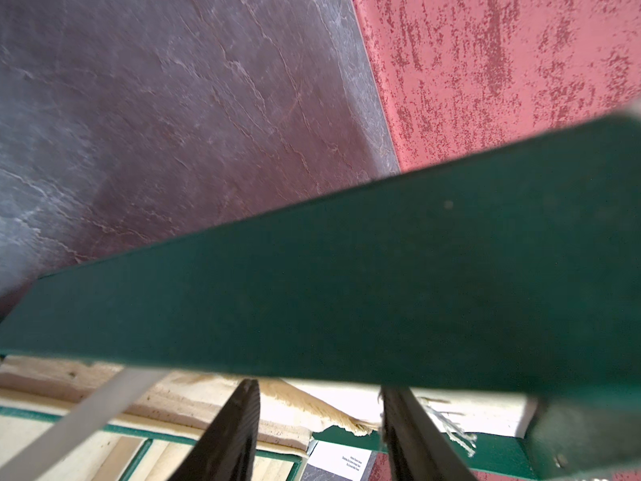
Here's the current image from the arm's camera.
Seen from the camera, pixel (331, 38) lies at a depth of 0.266 m.
The distance from the camera to pixel (263, 60) is 0.213 m.
From where the picture was taken, pixel (136, 54) is about 0.152 m away.
In camera coordinates, pixel (78, 101) has a depth of 0.137 m.
Pixel (383, 447) sits 0.225 m from the camera.
Pixel (478, 429) has a depth from the camera of 0.184 m.
Pixel (51, 63) sits 0.128 m from the camera.
